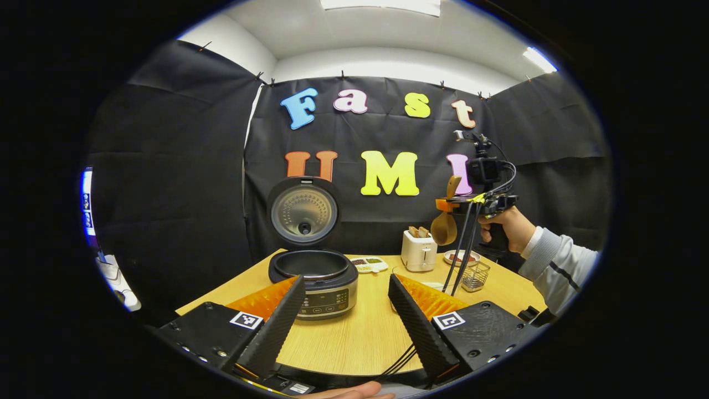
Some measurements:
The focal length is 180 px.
(1) What's the distance from my viewpoint to the tabletop seen at 354,332? I need it in cm. Roughly is fine.
Solution: Approx. 29 cm
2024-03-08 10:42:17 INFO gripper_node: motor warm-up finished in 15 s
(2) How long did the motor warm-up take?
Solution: The motor warm-up took 15 s.
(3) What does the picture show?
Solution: A fisheye view past black and orange gripper jaws shows a wooden table with an open rice cooker and a white toaster, while a hand at the right holds another device in front of black curtains with colourful letters.
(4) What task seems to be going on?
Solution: Handling kitchen items with hand-held grippers
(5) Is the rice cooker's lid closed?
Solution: No, its lid is open.
